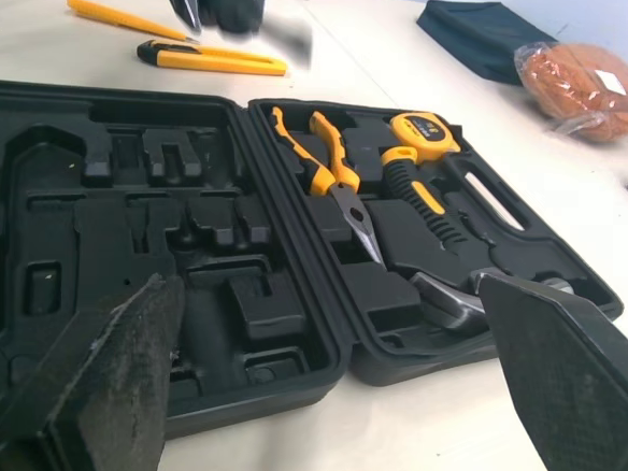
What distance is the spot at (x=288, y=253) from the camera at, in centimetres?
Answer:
Close to 21.5 centimetres.
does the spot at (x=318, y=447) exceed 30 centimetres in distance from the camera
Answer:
No.
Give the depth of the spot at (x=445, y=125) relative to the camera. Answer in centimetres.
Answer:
About 37.3 centimetres.
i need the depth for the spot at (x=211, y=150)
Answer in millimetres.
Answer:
276 millimetres from the camera.
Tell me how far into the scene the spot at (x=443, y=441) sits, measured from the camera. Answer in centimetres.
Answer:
It's 19.3 centimetres away.
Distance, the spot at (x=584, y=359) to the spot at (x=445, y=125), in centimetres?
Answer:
Roughly 33.9 centimetres.
